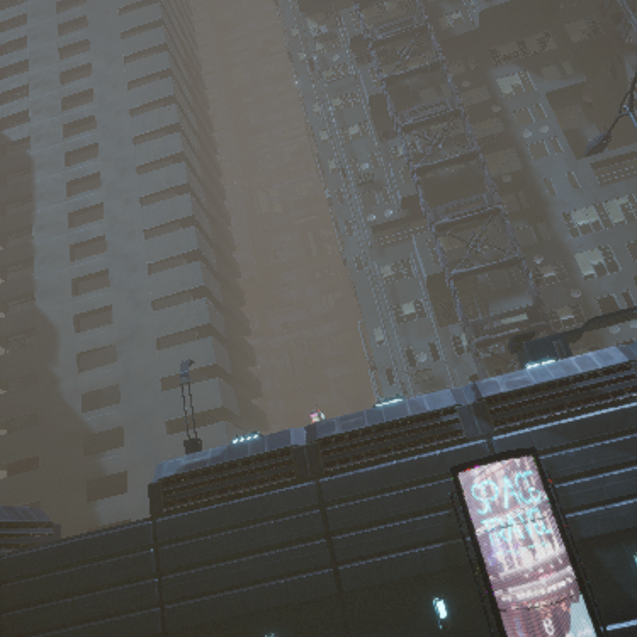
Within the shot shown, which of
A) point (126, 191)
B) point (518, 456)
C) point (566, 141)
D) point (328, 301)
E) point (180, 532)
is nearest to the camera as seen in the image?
point (518, 456)

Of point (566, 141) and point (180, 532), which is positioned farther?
point (566, 141)

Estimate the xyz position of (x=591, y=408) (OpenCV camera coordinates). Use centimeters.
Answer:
(939, 315, 1857)

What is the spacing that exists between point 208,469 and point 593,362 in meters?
14.2

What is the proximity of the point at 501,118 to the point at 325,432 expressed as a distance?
29812 millimetres

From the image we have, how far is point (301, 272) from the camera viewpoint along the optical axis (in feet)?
245

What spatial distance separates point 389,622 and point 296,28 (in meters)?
49.2

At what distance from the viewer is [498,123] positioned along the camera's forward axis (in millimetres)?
39375

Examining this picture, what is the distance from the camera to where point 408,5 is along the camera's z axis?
42886mm

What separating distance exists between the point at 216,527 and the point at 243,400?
73.0ft

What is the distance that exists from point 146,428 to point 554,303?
2721cm

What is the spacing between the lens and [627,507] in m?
16.4

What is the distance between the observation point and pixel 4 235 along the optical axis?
43886 mm

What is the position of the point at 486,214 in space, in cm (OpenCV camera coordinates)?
(1041, -631, 3403)

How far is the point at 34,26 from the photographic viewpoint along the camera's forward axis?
2045 inches

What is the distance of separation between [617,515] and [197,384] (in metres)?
26.0

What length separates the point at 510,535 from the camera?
658 inches

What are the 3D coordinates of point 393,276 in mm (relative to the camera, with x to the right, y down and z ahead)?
(4980, -2722, 36483)

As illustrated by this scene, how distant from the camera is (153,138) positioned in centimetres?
4502

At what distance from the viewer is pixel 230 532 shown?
719 inches

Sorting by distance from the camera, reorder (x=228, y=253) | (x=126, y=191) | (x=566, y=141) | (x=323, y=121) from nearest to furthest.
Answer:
1. (x=566, y=141)
2. (x=126, y=191)
3. (x=323, y=121)
4. (x=228, y=253)

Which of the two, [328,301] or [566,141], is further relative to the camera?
[328,301]
